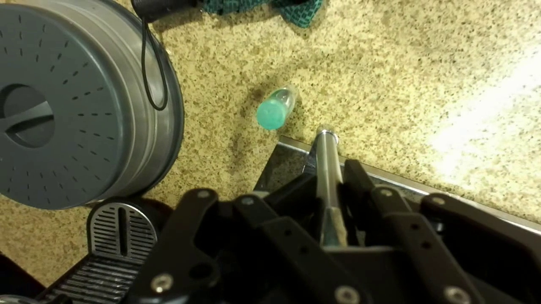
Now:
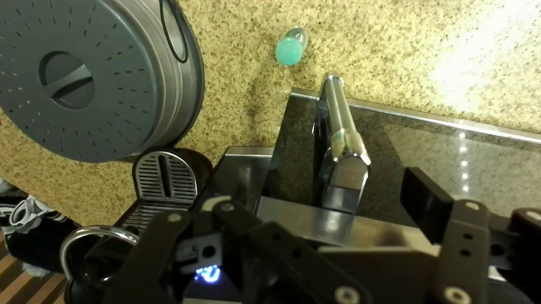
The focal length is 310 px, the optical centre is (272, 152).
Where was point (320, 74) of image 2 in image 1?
[309, 136]
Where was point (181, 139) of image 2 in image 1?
[150, 189]
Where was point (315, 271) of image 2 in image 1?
on the gripper
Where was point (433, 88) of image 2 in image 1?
[431, 167]
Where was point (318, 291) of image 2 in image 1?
on the gripper
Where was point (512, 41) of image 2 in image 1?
[516, 126]
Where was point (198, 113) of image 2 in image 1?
[172, 164]
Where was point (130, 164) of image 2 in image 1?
[89, 210]
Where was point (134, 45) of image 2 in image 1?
[104, 87]
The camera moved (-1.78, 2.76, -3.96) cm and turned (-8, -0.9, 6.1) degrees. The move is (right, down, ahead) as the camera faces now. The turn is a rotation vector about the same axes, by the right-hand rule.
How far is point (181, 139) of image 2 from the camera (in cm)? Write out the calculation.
Match in image 1: (150, 189)
Lens distortion: small
With the camera's turn undone = (150, 189) rotated by (8, 0.9, -6.1) degrees = (159, 158)
Parallax in x = 159 - 181 = -22 px
Pixels from centre = 159 - 272 = -113 px
Depth = (focal length * move right - pixels from centre * move ahead) / parallax = (310 * (-1.78) - (-113) * (-3.96)) / (-22) = (-551.8 - 447.48) / (-22) = -999.28 / (-22) = 45.4 cm
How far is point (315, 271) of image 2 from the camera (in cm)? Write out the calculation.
Match in image 1: it moves with the camera, so can't triangulate
Depth: about 7.8 cm
